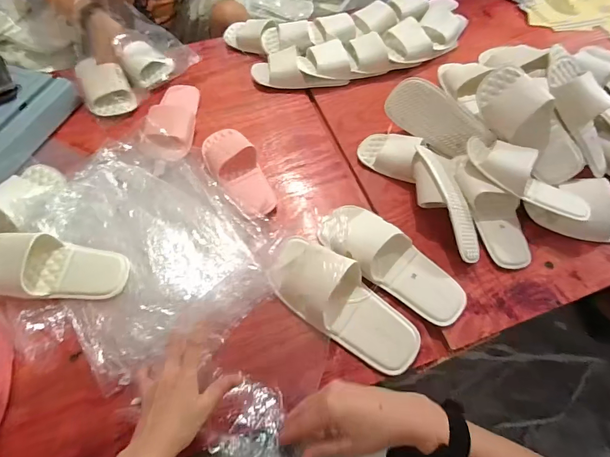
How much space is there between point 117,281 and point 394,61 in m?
0.73

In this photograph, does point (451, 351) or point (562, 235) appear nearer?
point (451, 351)

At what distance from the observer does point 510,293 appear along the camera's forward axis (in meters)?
0.59

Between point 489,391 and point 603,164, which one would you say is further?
point 489,391

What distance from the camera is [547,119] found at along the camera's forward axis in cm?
62.1

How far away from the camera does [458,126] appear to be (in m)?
0.68

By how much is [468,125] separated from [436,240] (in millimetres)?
237

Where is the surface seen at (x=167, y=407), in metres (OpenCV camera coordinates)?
(-0.164, 0.214, 0.418)

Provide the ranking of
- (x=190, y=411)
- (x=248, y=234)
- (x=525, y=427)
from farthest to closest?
1. (x=525, y=427)
2. (x=248, y=234)
3. (x=190, y=411)

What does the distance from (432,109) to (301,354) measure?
517mm

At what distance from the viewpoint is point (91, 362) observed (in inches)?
20.41

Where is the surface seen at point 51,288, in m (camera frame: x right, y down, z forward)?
(-0.411, 0.097, 0.567)

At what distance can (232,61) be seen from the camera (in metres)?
0.85

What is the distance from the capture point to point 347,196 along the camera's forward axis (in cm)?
67.7

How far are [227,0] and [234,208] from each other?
2.338ft

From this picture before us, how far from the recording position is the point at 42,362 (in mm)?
533

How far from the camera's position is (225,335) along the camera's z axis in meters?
0.55

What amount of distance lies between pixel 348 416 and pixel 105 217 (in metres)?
0.54

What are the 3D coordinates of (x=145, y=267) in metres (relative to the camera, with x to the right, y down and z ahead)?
(-0.271, 0.067, 0.595)

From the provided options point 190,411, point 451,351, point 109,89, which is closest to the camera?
point 190,411

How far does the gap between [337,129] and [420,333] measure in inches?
17.83

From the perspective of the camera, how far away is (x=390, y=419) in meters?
0.35
